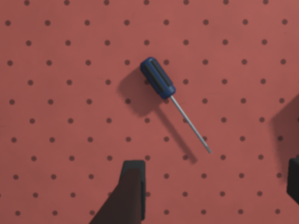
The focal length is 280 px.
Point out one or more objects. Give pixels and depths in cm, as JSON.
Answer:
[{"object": "screwdriver", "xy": [164, 88], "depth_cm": 32.4}]

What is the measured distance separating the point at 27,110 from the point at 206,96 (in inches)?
8.63

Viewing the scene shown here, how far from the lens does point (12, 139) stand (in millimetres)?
353

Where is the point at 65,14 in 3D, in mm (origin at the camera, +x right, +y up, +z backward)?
(-99, 116, -336)

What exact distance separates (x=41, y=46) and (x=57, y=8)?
49 mm

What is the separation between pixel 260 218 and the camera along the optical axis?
0.362 m

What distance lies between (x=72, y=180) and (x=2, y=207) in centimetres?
9.6

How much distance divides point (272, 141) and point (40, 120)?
28.7 centimetres

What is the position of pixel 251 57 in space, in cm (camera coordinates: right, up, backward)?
(12.3, 6.5, -34.0)

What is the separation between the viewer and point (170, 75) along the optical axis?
1.126 feet

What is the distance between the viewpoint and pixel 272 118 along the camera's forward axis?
13.69 inches

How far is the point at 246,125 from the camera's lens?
0.349 m

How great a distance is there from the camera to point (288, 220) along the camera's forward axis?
1.186ft

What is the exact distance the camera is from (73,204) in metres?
0.361

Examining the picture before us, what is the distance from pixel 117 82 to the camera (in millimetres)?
344
